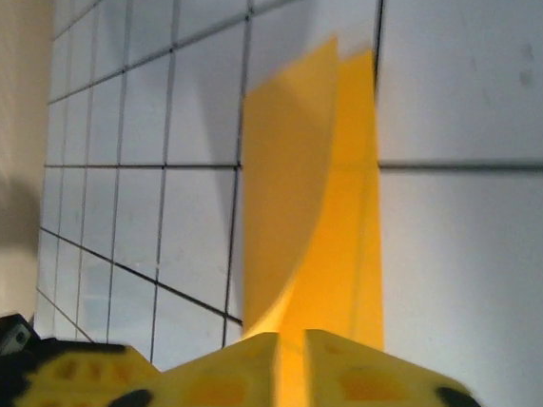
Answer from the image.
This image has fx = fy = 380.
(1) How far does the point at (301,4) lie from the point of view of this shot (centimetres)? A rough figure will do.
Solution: roughly 21 cm
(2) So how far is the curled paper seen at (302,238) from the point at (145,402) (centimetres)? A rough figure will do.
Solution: roughly 15 cm
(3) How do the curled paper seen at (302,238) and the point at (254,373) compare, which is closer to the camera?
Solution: the point at (254,373)
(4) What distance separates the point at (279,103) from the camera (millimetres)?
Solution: roughly 224 mm
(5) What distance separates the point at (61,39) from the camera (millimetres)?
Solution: roughly 577 mm
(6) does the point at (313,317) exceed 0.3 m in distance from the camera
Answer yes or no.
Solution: no
